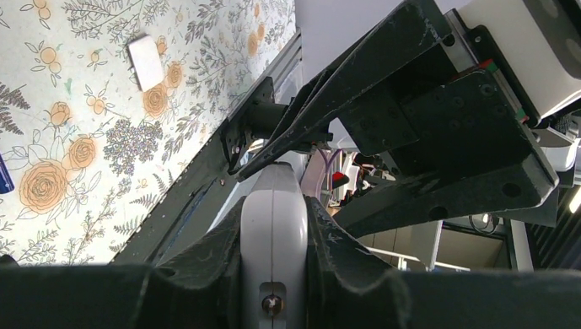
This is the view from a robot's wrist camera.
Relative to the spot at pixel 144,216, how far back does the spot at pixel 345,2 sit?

Roughly 36.1 cm.

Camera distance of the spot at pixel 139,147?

Roughly 37.4 cm.

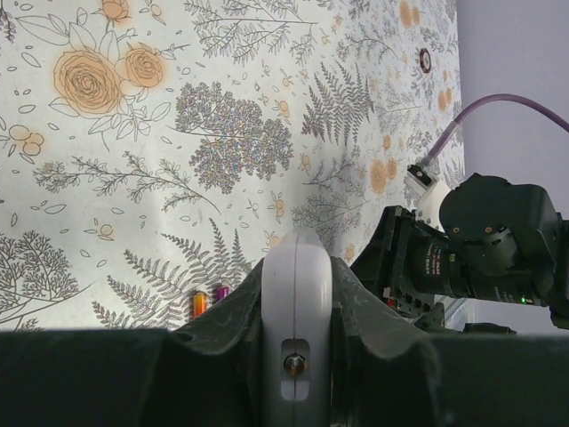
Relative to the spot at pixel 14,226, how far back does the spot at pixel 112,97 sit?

Roughly 3.7 cm.

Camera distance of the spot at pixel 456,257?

Roughly 32.4 cm.

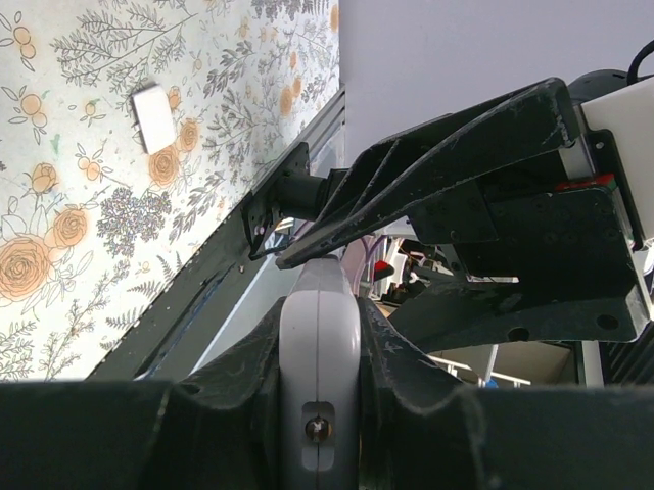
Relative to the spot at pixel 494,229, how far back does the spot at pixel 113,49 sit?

Roughly 11.5 cm.

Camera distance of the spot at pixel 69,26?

Roughly 27.4 cm.

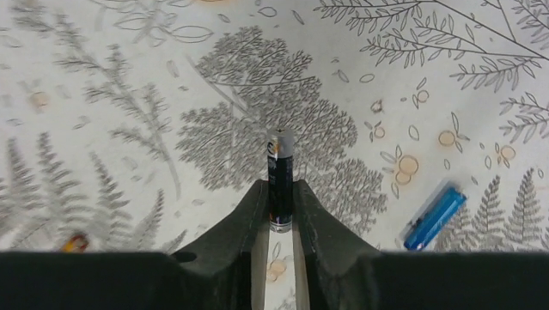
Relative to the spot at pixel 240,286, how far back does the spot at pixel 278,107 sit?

Roughly 13.1 cm.

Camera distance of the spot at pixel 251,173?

Roughly 20.7 cm.

